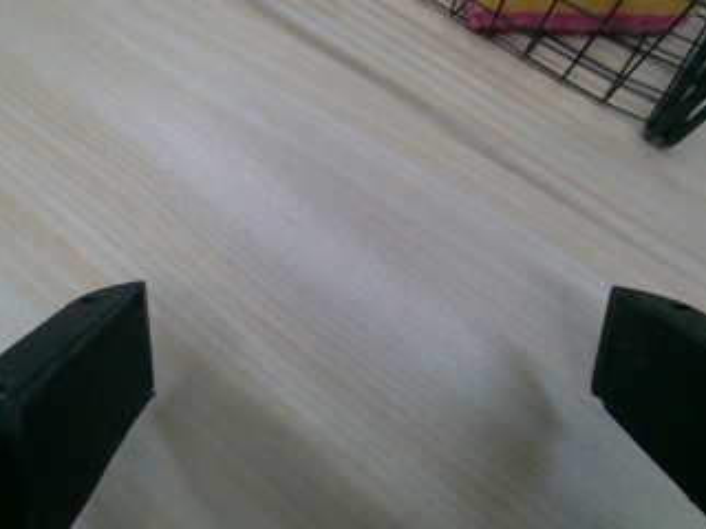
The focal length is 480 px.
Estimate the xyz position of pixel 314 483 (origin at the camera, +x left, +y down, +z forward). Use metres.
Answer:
(0.008, 0.045, 0.098)

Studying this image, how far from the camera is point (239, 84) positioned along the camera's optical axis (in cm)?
13.4

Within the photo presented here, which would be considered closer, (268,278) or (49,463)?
(49,463)

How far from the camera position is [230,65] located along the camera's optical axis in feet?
0.446

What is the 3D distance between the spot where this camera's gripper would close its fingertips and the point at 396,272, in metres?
0.011

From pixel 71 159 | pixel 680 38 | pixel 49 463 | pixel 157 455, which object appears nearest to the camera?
pixel 49 463

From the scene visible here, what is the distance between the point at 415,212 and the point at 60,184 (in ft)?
0.297

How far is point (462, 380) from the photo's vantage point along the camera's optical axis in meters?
0.110

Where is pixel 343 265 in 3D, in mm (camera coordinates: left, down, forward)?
(3, 0, 117)

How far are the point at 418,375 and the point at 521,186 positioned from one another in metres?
0.060

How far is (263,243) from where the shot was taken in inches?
4.59

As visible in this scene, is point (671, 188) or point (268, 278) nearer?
point (268, 278)

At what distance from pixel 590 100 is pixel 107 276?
143 millimetres

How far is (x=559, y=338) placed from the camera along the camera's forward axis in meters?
0.116

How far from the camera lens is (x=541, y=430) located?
107 mm

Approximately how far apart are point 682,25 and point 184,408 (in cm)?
18.8

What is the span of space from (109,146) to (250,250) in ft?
0.158

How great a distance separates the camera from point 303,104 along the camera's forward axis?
134mm

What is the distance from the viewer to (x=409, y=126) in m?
0.135

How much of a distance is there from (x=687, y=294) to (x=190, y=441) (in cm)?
12.4

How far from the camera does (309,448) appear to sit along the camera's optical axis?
100 millimetres

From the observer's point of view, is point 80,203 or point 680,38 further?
point 680,38

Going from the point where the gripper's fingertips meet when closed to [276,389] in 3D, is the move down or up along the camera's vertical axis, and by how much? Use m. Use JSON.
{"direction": "down", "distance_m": 0.021}

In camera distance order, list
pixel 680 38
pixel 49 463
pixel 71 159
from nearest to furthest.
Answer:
1. pixel 49 463
2. pixel 71 159
3. pixel 680 38

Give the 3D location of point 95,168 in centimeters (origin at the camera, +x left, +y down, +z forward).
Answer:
(6.6, -2.5, 11.9)

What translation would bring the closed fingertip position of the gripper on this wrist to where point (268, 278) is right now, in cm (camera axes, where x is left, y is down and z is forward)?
(2.2, -0.3, 0.1)

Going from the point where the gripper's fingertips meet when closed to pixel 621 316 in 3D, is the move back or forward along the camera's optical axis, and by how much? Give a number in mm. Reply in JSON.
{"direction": "back", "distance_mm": 30}
